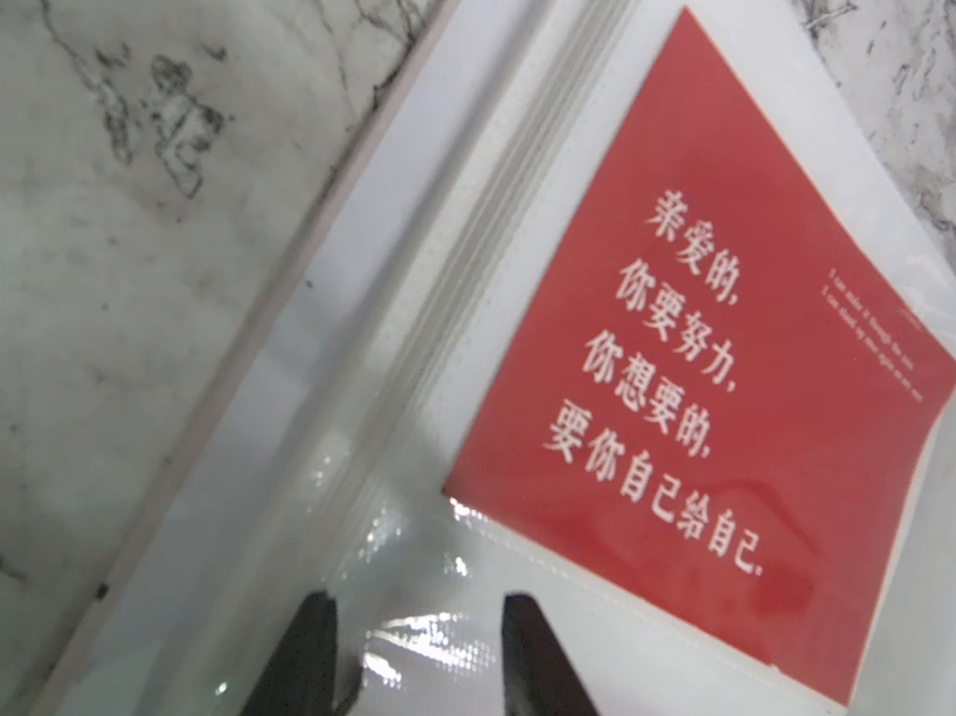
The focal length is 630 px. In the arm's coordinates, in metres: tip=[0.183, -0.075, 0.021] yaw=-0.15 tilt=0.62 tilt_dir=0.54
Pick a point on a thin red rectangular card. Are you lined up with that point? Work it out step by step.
Thin red rectangular card: at (719, 393)
Going straight down, the gripper lands at: (383, 595)
Error right in the picture ≈ 0.079 m
Error up in the picture ≈ 0.022 m
Picture right, in the arm's axes = (cos(yaw), sin(yaw)) = (cos(-0.15), sin(-0.15)) = (0.989, -0.149)
Picture up, in the arm's axes = (-sin(yaw), cos(yaw)) = (0.149, 0.989)
Move = error right × picture right + error up × picture up = 0.079 × (0.989, -0.149) + 0.022 × (0.149, 0.989) = (0.081, 0.010) m
Target = tip + move = (0.183, -0.075) + (0.081, 0.010) = (0.264, -0.065) m
Length of the move = √(0.081² + 0.010²) = 0.082 m
Lined up (within 0.02 m)? 0.082 ≥ 0.02, so no
